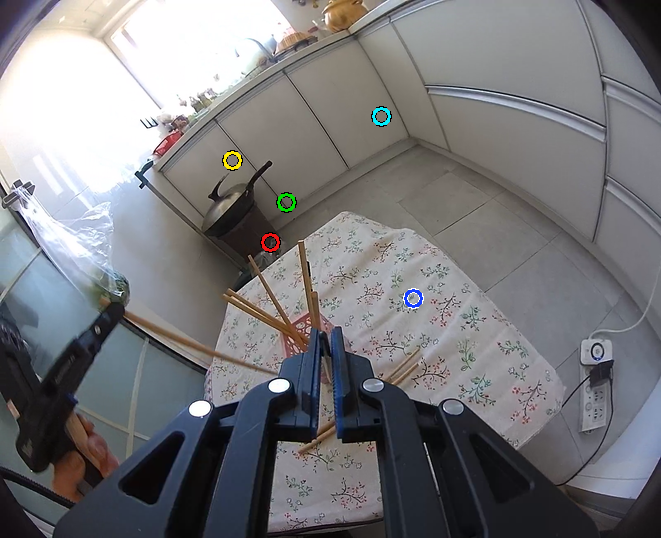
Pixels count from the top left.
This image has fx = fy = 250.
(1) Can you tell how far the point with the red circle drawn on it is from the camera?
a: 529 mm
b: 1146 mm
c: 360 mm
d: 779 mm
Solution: b
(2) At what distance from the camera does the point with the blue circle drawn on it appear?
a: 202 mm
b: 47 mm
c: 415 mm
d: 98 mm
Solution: c
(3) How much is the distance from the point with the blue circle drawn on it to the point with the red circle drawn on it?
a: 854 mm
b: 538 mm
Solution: a
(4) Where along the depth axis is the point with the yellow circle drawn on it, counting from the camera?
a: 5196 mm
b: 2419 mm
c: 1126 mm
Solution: c
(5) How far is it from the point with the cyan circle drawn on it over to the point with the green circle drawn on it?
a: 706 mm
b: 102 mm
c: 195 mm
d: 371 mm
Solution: a
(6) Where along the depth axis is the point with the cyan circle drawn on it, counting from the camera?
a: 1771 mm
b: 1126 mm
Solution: b
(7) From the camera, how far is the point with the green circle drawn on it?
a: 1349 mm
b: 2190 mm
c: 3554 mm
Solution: a
